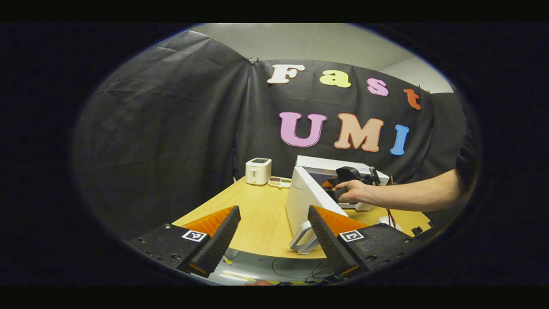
[INFO] spatial distance the surface at x=284, y=60 to the surface at x=230, y=127 (cm): 72
[INFO] farthest of the surface at x=219, y=158 and the surface at x=191, y=189: surface at x=219, y=158
[INFO] the surface at x=381, y=159 depth from viewpoint (cm): 80
[INFO] the surface at x=368, y=94 depth from viewpoint (cm): 74
